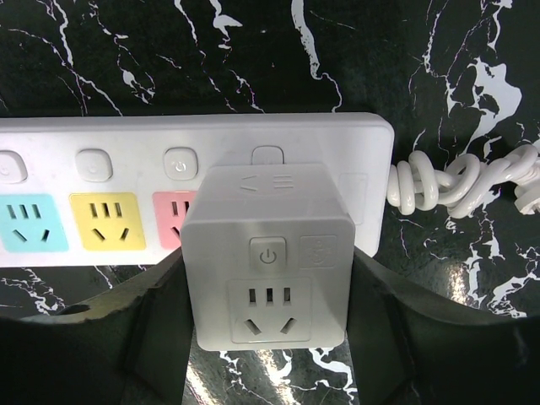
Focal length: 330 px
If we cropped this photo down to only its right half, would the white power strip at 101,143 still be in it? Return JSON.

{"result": "no"}

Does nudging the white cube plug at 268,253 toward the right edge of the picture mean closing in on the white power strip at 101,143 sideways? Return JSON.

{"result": "no"}

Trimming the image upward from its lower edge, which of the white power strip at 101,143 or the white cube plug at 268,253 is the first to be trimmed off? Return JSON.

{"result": "the white cube plug"}

